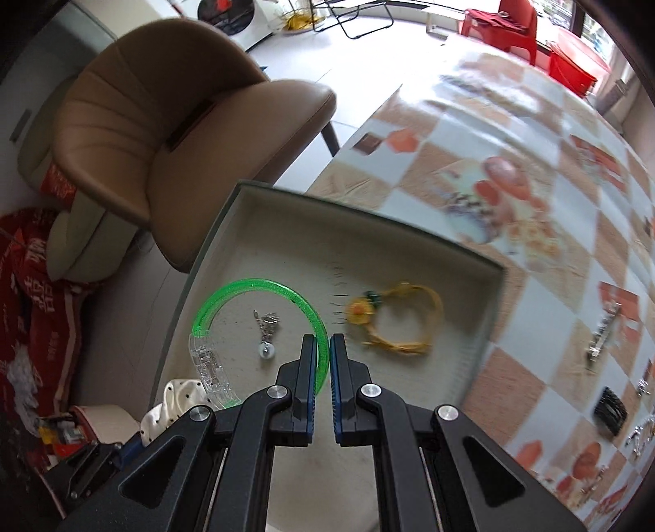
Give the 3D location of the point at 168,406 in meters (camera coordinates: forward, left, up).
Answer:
(0.130, 0.102, -0.085)

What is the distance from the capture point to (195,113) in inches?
19.69

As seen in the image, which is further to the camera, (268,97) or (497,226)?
(268,97)

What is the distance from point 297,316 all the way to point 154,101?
74.5cm

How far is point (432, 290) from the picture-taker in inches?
6.40

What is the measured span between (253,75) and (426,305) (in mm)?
648

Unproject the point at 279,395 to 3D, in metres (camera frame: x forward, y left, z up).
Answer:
(0.076, 0.014, -0.038)

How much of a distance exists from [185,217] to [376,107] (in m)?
0.935

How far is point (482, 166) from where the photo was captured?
17.5 centimetres

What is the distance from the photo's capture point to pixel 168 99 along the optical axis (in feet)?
1.570

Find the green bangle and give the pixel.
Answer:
(262,287)

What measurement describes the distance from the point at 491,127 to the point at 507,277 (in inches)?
6.18

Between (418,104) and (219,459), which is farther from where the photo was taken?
(418,104)

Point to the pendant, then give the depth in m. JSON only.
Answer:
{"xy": [267, 334], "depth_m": 0.187}

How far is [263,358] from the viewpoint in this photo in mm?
186

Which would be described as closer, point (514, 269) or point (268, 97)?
point (514, 269)

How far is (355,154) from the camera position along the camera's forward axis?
0.209m

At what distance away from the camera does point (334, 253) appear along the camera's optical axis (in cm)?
18.7

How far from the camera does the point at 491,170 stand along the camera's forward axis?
0.563ft
